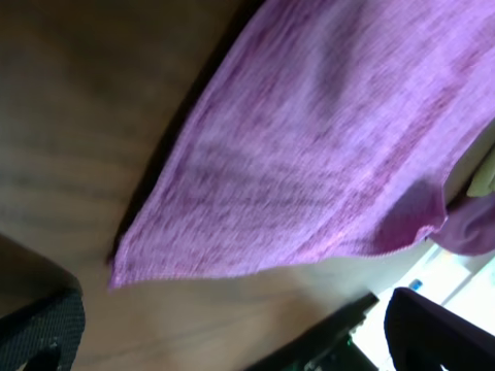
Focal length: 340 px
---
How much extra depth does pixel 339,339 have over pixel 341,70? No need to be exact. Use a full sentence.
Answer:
From the camera, pixel 339,339 is more distant than pixel 341,70 by 363 mm.
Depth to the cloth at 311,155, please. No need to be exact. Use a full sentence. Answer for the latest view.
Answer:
The distance from the camera to the cloth at 311,155 is 127 mm.
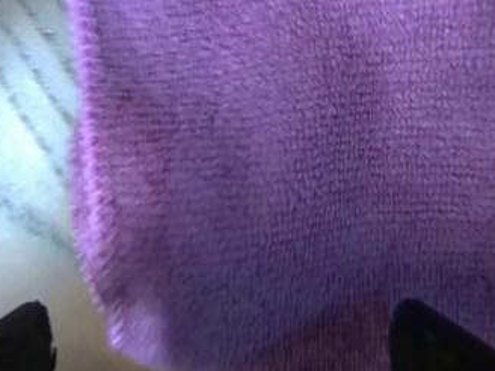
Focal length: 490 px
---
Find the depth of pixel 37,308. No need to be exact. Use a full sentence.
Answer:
From where the picture was taken, pixel 37,308 is about 89 mm away.
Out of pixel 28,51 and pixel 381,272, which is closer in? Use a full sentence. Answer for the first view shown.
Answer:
Measured from the camera, the closer of pixel 28,51 and pixel 381,272 is pixel 28,51.
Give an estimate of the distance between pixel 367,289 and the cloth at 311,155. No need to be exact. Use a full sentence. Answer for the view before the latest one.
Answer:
Going straight from pixel 367,289 to the cloth at 311,155 covers 505 mm.
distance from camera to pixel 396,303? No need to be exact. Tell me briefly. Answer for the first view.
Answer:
The image puts pixel 396,303 at a depth of 92 mm.
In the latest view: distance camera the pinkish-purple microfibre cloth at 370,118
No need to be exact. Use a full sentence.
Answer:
The pinkish-purple microfibre cloth at 370,118 appears at a camera distance of 104 mm.
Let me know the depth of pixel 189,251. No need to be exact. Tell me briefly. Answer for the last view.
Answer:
The depth of pixel 189,251 is 110 mm.
